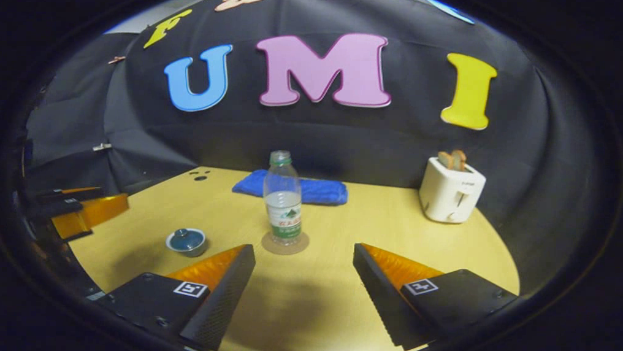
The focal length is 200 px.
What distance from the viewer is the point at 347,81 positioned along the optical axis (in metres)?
0.58

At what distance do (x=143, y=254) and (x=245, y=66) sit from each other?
74.9cm

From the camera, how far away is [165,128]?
2.335ft

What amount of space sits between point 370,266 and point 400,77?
2.146 ft

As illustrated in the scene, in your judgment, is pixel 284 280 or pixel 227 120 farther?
pixel 227 120

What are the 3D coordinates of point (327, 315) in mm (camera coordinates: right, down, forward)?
(28, 226, 223)

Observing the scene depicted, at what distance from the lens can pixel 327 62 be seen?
56.6 cm

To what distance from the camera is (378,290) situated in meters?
0.09

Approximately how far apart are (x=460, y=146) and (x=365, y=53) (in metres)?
0.49

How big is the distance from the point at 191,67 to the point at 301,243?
88.1 cm

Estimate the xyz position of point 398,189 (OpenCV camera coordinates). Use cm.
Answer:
(31.2, 5.1, 67.0)

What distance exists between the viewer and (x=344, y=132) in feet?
2.18

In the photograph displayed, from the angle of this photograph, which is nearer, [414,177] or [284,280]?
[284,280]

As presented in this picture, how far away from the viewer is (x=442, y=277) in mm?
78

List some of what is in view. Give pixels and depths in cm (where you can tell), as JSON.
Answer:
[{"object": "teacup", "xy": [186, 241]}, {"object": "table", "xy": [338, 296]}, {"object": "round coaster", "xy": [284, 243], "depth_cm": 38.2}, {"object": "clear water bottle", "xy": [284, 204]}, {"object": "white toaster", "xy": [451, 188], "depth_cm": 44.4}]

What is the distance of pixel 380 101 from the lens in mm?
588

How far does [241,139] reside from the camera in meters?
0.75

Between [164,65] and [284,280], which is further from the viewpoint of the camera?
[164,65]
